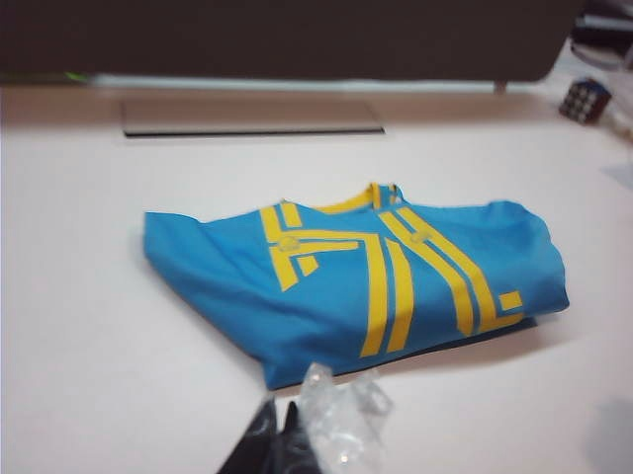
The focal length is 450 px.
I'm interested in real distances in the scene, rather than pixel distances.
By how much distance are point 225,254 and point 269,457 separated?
1.104 feet

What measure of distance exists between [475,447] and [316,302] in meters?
0.17

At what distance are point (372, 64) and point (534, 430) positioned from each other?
597 mm

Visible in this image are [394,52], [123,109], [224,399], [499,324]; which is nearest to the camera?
[224,399]

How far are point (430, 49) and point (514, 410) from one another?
1.974 ft

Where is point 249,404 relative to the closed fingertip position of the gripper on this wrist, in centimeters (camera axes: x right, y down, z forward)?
(-4.8, 8.9, 24.8)

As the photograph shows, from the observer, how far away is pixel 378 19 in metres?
0.69

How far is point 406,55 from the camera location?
757 millimetres

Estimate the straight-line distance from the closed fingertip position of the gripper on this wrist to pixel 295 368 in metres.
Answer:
0.26

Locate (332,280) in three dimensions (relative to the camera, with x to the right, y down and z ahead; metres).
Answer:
(0.007, 0.037, 0.382)

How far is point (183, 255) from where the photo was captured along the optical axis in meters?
0.40

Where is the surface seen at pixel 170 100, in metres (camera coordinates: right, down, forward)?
(-0.222, -0.199, 0.649)

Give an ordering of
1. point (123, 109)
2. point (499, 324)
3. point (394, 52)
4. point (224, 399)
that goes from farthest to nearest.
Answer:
point (394, 52) → point (123, 109) → point (499, 324) → point (224, 399)

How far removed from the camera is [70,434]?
1.007 feet

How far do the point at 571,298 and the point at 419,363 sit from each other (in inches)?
8.27

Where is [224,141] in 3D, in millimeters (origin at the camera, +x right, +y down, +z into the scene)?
(-134, -128, 596)

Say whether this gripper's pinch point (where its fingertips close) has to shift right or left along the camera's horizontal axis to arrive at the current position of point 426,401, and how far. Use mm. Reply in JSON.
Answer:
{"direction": "right", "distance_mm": 93}

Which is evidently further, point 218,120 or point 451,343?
point 218,120

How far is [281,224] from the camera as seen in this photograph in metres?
0.45

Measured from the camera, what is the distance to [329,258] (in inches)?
16.10

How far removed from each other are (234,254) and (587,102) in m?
0.74

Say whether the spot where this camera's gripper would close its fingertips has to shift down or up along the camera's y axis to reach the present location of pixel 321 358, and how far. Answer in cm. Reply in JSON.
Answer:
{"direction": "down", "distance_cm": 5.9}

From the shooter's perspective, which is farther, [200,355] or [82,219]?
[82,219]

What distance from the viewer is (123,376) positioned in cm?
34.3

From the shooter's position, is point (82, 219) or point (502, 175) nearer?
point (82, 219)

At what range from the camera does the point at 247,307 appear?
0.36 m

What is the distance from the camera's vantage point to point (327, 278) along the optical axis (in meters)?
0.38
